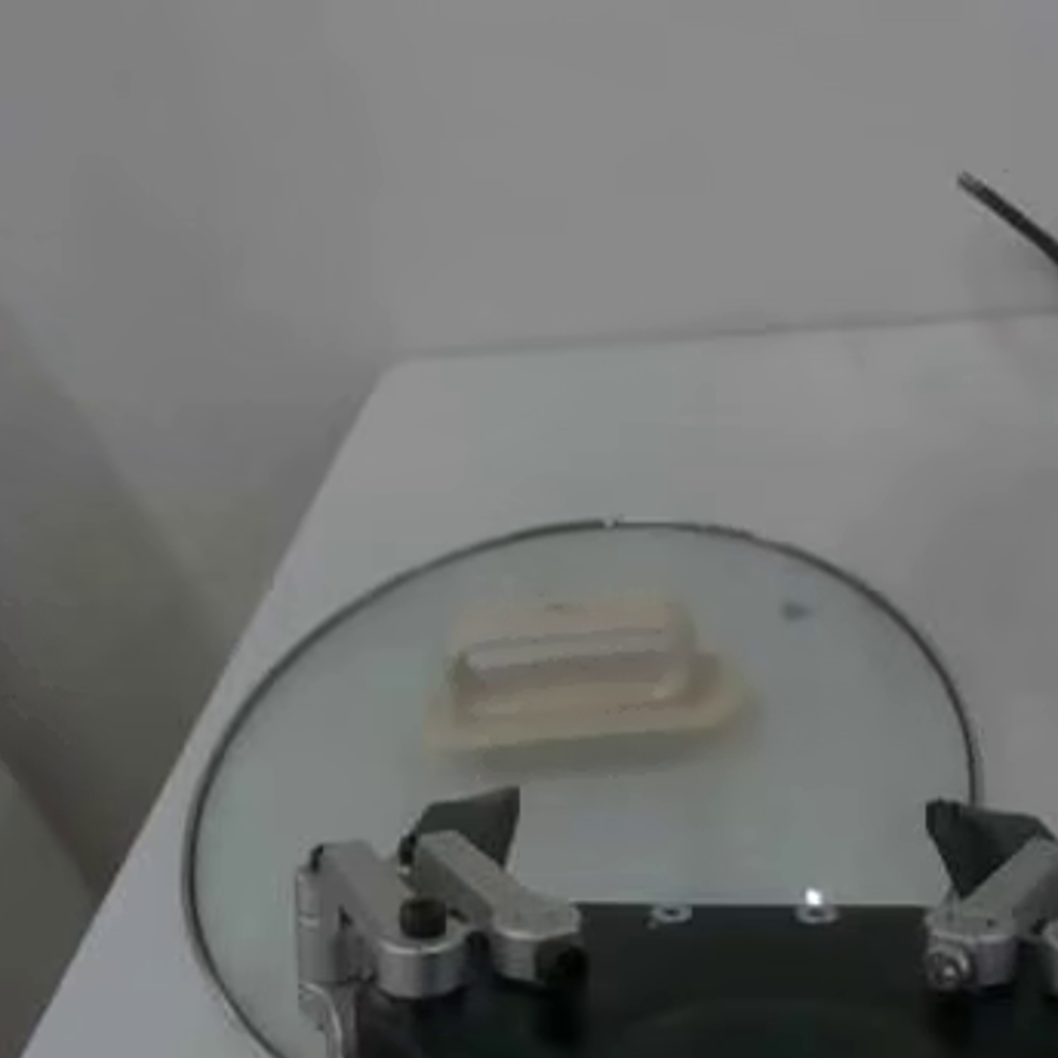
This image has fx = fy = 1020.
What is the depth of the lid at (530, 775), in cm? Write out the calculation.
Physical span ~ 28.8 cm
Edges: (185, 882), (931, 652)
Span in the image = sqrt((931 - 185)**2 + (882 - 652)**2) = 781 px
Depth = focal length * physical span / span in the image = 1020 * 28.8 / 781 = 37.6 cm
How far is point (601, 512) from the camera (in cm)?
50.2
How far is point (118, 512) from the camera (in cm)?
71.7
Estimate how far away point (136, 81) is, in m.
0.546
